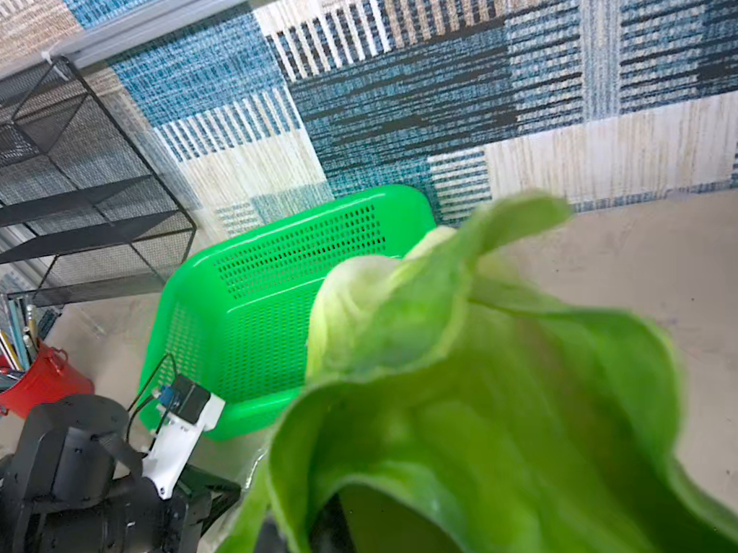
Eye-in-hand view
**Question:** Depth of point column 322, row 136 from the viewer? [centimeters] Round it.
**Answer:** 64

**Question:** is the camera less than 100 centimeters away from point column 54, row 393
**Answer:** yes

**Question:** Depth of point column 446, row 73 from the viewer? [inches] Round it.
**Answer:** 22

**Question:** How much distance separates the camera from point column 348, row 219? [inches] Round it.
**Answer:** 26

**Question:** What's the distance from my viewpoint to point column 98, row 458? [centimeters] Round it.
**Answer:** 34

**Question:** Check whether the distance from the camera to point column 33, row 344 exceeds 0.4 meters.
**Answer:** yes

